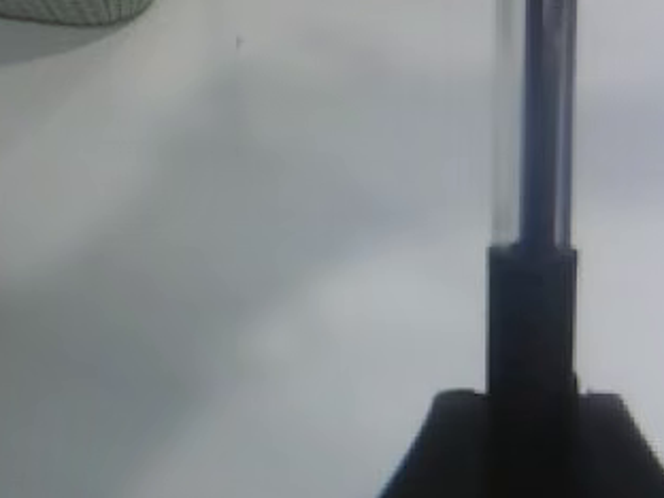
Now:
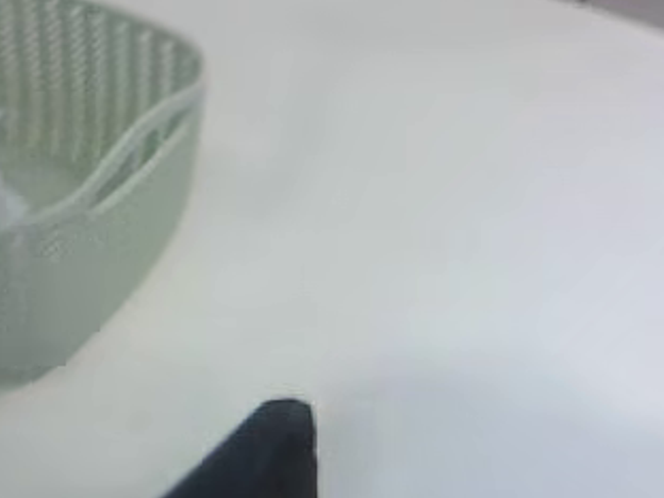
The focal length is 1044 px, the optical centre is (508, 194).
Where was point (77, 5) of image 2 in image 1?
out of view
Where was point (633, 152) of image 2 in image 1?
out of view
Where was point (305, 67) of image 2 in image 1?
out of view
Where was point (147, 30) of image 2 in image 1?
out of view
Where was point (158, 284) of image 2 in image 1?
out of view
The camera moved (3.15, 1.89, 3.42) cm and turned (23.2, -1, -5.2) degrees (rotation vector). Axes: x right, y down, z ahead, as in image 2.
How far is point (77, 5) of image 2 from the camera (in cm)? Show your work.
In image 1: out of view, so can't triangulate
Depth ≈ 44.8 cm
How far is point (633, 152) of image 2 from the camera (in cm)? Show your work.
In image 1: out of view, so can't triangulate
Depth ≈ 59.6 cm
